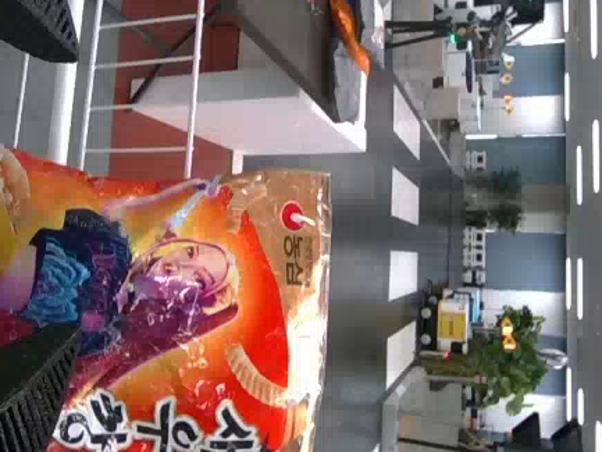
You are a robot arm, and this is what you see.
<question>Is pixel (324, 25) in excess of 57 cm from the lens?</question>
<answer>Yep.</answer>
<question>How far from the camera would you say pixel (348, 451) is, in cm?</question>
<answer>459.1 cm.</answer>
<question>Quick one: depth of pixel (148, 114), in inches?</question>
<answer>75.2 in.</answer>
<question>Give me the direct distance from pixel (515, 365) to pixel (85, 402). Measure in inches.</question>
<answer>314.2 in.</answer>
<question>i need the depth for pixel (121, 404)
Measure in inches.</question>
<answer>9.5 in.</answer>
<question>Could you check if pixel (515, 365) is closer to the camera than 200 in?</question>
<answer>Nope.</answer>
